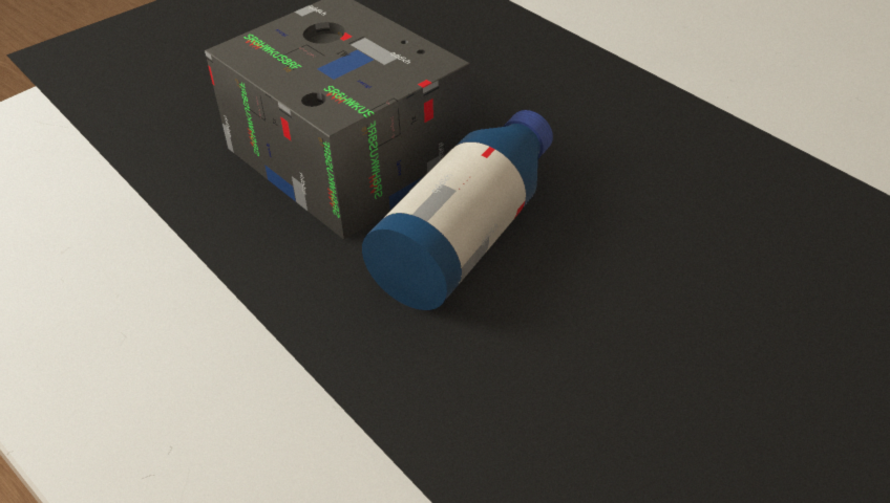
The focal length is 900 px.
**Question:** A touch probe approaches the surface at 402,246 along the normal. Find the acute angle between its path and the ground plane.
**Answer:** about 0°

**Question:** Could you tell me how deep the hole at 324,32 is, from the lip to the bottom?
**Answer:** about 0.3 inches

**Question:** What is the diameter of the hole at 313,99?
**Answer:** about 0.6 inches

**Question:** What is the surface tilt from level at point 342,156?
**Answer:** about 90°

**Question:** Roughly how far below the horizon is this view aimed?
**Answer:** about 43°

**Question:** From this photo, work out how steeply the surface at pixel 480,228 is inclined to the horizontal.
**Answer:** about 66°

